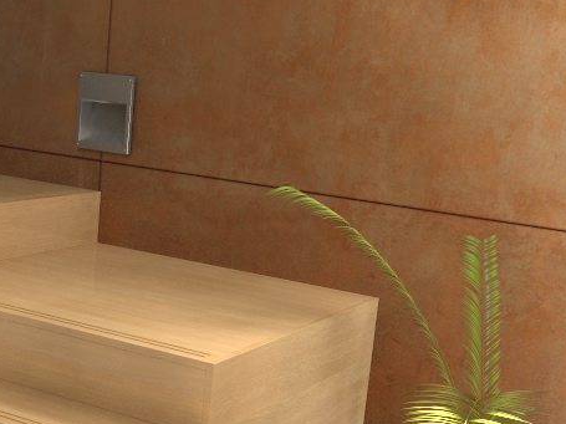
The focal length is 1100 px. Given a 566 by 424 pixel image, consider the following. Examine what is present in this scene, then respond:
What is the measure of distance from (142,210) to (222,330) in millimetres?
1035

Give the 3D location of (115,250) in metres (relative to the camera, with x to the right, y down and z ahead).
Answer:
(-0.57, 0.13, 3.70)

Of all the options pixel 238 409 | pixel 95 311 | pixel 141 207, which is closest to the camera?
pixel 238 409

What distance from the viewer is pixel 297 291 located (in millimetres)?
3346

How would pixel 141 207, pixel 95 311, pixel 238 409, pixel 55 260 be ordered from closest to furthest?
pixel 238 409 → pixel 95 311 → pixel 55 260 → pixel 141 207

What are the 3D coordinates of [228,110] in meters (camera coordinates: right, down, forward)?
(-0.18, -0.32, 3.55)

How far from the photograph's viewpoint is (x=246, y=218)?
3.55 m

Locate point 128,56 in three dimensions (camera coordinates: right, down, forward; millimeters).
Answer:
(-517, -519, 3698)

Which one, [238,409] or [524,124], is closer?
[238,409]

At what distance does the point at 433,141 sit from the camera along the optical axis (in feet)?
10.7

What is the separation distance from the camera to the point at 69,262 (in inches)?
135

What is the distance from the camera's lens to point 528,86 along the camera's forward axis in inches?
123

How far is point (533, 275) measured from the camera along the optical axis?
10.4 feet

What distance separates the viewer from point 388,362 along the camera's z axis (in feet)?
11.1

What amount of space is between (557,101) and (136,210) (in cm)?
142

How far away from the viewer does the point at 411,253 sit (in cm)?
331

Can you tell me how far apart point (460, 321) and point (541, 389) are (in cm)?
29

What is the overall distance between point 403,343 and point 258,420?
0.75 meters

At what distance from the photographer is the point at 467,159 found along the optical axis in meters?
3.22

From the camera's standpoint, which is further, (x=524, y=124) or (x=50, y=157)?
(x=50, y=157)

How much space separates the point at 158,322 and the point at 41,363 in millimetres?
315

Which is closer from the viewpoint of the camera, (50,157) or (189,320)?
(189,320)

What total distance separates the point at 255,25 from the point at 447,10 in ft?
1.99
